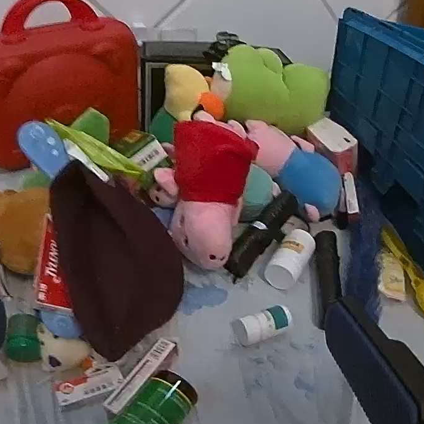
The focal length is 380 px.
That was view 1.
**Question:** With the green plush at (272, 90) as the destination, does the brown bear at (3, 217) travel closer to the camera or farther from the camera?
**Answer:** farther

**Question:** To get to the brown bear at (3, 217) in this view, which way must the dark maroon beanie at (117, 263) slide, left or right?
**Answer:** left

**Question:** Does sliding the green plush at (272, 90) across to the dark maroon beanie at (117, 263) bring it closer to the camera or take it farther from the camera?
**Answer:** closer

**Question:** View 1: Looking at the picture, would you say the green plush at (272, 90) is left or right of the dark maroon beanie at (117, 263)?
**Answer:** right

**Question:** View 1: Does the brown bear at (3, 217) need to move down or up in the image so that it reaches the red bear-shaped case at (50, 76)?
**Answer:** up

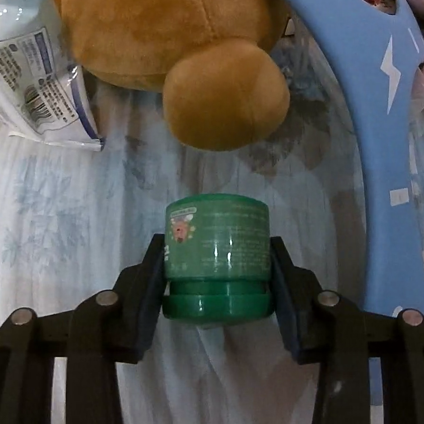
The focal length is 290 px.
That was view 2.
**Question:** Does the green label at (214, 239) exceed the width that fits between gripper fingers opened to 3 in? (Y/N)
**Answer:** N

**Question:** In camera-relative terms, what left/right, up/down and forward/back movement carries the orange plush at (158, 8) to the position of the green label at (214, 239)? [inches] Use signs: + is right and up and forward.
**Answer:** (0.7, -2.8, 0.6)

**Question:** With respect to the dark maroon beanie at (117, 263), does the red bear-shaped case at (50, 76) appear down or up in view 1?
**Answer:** up

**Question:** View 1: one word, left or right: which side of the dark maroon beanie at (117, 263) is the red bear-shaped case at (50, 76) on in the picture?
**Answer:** left

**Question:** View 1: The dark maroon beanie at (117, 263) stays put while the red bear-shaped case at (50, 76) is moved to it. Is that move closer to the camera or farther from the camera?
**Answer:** closer

